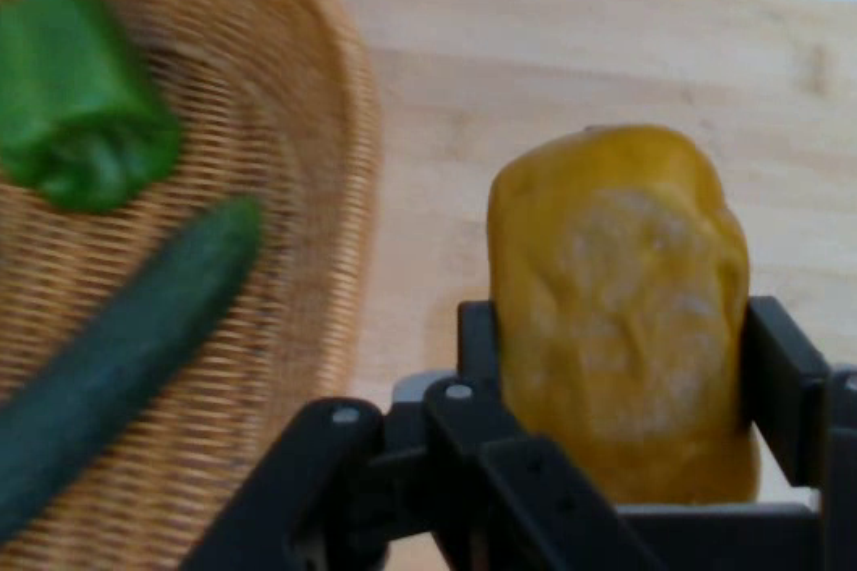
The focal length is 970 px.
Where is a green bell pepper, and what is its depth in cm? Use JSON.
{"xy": [65, 102], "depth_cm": 36.1}
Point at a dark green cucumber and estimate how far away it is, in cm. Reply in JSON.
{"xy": [83, 377], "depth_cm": 34.0}
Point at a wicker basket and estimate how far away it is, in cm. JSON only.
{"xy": [308, 86], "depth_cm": 40.4}
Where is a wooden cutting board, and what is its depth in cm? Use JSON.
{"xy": [647, 54], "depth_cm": 40.6}
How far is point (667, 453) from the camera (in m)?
0.159
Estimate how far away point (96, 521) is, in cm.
37.2
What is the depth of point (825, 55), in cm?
39.4
